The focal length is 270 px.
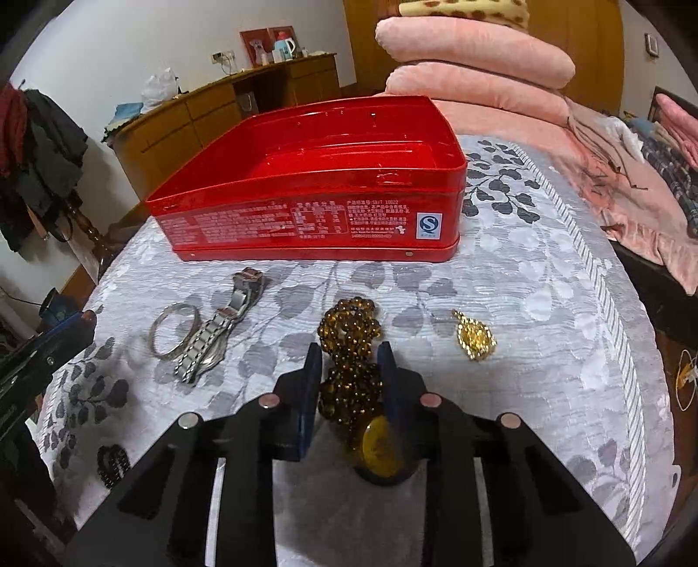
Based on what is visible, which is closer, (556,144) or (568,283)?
(568,283)

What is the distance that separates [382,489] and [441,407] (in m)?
0.057

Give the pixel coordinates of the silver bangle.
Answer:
(173,330)

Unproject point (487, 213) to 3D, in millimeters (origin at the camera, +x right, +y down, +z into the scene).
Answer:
(117, -62, 200)

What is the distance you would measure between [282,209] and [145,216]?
196.3 centimetres

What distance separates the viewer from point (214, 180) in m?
0.261

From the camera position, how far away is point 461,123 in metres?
0.551

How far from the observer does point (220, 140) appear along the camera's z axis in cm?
25.8

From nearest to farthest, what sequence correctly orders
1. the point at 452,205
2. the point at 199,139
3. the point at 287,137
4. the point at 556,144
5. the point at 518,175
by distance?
the point at 452,205 → the point at 518,175 → the point at 287,137 → the point at 556,144 → the point at 199,139

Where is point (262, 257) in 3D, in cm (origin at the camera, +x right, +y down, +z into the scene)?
(-6.6, -2.2, 19.6)

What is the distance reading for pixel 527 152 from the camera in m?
0.279

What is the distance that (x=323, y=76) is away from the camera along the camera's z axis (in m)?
1.980

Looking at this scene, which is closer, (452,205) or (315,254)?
(452,205)

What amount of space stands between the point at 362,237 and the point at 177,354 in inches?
5.79

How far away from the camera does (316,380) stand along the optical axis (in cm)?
9.6

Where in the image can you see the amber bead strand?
(349, 349)

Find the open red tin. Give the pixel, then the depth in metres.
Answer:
(306, 218), 0.162 metres

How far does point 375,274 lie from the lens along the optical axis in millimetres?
174

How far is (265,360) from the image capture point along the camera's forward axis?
0.472 feet

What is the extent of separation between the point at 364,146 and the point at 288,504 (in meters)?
0.369
